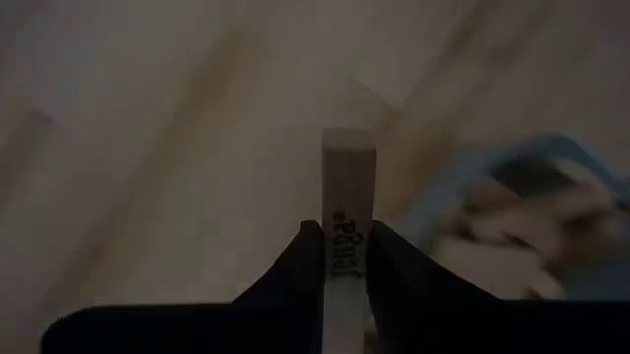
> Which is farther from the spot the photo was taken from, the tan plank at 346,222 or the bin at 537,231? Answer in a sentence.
Seen from the camera, of the tan plank at 346,222 and the bin at 537,231 the further one is the bin.
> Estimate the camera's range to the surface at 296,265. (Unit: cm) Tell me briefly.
The surface at 296,265 sits 7 cm from the camera.
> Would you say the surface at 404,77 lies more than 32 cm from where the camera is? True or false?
false
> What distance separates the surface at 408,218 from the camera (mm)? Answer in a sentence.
From the lens, the surface at 408,218 is about 248 mm away.
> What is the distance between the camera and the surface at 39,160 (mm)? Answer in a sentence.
The surface at 39,160 lies at roughly 239 mm from the camera.
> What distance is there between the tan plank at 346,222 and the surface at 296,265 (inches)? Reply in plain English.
Straight-line distance, the tan plank at 346,222 to the surface at 296,265: 1 in.
